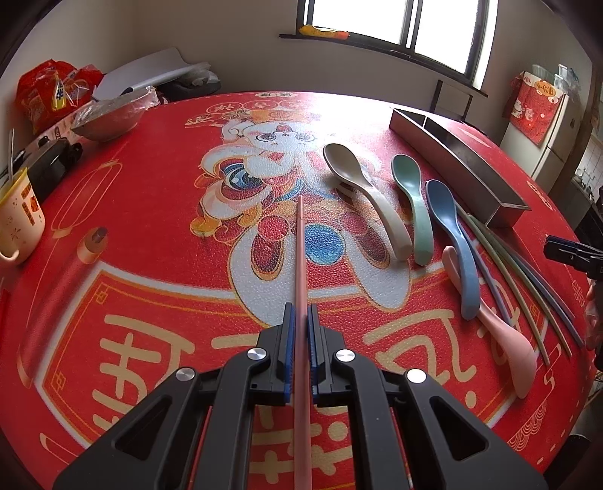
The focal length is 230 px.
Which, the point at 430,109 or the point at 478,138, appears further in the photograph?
the point at 430,109

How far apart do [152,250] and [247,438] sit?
15.5 centimetres

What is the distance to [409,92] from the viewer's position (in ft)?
3.56

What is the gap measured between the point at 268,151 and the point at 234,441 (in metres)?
0.27

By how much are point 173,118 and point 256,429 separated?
0.49m

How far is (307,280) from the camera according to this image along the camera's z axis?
5.83 inches

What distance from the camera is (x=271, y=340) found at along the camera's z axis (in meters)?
0.09

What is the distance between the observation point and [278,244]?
16.6cm

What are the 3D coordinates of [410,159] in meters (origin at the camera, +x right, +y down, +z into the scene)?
(0.129, -0.107, 0.234)

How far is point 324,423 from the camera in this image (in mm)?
93

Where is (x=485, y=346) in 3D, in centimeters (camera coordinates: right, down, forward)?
(13.6, 7.0, 11.9)

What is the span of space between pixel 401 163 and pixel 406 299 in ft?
0.54

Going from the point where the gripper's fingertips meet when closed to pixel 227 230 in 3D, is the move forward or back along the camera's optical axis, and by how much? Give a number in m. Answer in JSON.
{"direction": "forward", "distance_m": 0.040}

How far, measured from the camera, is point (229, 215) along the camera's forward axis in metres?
0.18

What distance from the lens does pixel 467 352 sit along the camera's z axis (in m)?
0.12

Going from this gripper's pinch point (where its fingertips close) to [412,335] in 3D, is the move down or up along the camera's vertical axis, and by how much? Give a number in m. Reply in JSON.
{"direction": "down", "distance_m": 0.018}

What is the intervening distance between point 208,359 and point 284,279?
0.07 meters

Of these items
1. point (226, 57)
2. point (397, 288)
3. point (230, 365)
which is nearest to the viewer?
point (230, 365)

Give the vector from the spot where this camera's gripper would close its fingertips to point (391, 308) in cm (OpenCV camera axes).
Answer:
(6.0, 0.2, 0.8)

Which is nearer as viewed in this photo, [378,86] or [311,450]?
[311,450]

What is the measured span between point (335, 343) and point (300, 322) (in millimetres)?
37

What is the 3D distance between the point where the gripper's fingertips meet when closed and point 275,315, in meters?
0.01

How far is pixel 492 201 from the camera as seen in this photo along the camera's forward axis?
18.1cm

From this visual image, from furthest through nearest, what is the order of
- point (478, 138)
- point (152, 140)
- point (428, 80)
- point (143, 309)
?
point (428, 80), point (478, 138), point (152, 140), point (143, 309)

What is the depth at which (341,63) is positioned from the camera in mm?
943

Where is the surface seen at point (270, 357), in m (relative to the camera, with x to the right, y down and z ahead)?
(-0.011, 0.040, 0.080)
